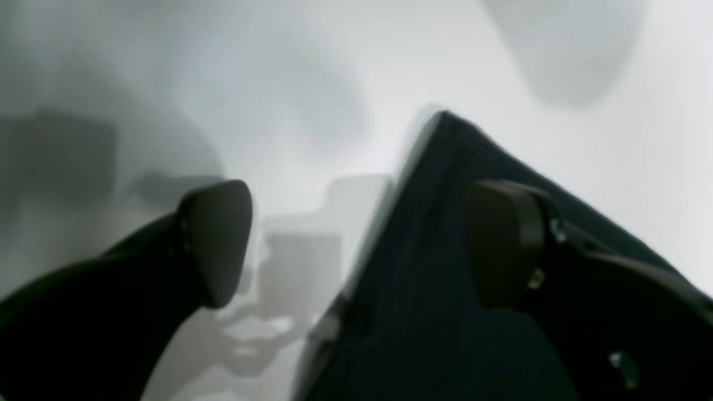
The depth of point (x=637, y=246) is 0.214 metres.
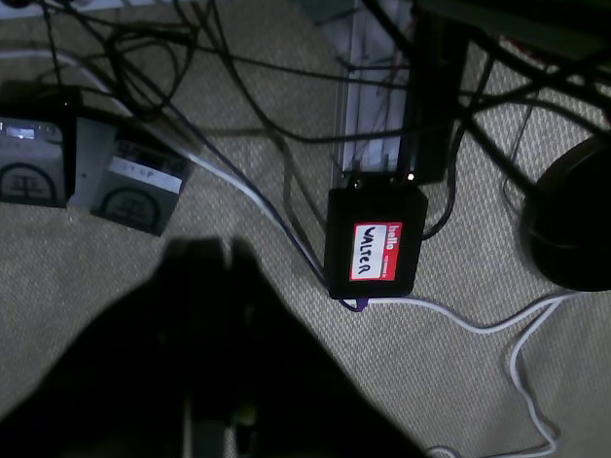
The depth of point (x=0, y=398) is 0.672 metres.
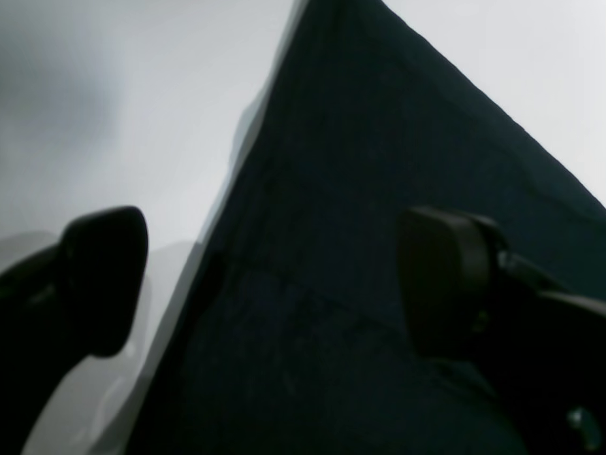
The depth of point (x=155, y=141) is 0.185 metres.
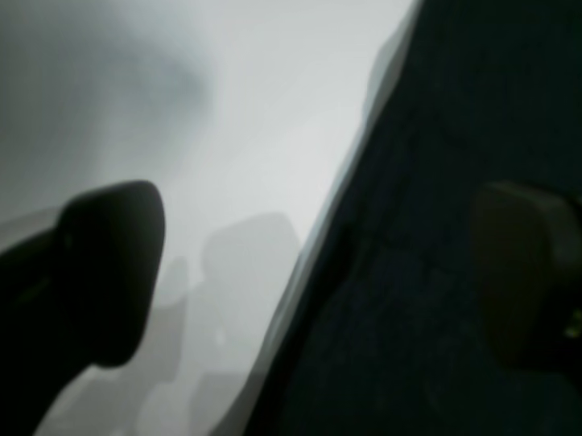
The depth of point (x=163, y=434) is 0.189 metres.
